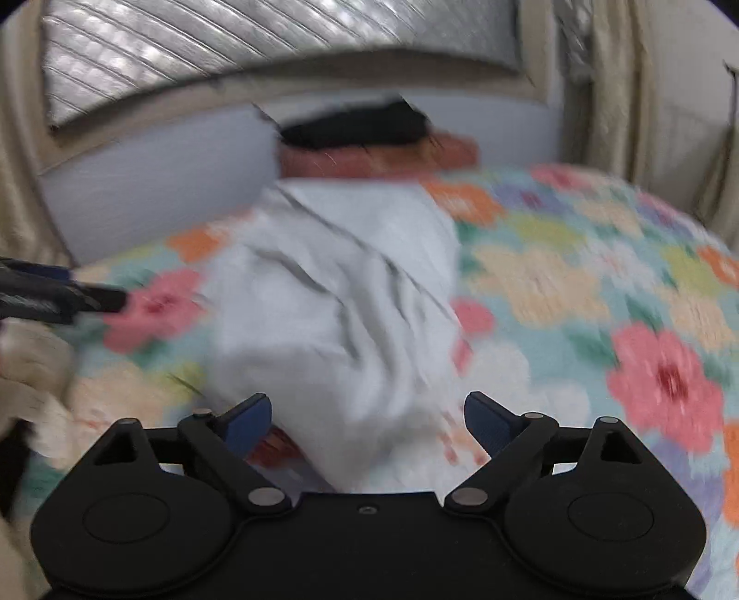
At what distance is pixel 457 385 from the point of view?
0.250m

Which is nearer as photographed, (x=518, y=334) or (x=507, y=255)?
(x=518, y=334)

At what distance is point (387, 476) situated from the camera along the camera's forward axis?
7.73 inches

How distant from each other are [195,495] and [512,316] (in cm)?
31.0

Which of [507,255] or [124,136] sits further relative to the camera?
[124,136]

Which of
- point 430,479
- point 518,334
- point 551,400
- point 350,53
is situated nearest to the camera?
point 430,479

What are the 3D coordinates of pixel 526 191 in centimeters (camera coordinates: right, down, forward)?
(31.0, -25.4, 58.2)

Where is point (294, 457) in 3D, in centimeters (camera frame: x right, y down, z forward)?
(-4.6, 8.7, 20.8)

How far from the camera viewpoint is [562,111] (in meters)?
1.046

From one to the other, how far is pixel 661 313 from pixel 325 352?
1.269 ft

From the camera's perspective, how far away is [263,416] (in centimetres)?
12.6

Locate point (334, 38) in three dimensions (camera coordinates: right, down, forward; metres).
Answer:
(-0.075, -0.680, 0.616)

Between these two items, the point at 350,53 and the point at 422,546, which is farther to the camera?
the point at 350,53

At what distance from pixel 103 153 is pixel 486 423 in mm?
976

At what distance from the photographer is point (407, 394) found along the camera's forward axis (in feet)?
0.685

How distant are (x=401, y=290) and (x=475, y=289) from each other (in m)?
0.127

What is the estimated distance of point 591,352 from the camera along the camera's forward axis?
265mm

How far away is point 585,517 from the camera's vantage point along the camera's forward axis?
0.147 feet

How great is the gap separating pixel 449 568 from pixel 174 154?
94.7cm

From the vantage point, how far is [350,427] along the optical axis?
0.186 metres

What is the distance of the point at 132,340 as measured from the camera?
0.325 meters

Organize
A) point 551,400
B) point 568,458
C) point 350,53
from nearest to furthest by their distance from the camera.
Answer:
1. point 568,458
2. point 551,400
3. point 350,53

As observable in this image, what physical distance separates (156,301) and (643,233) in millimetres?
780
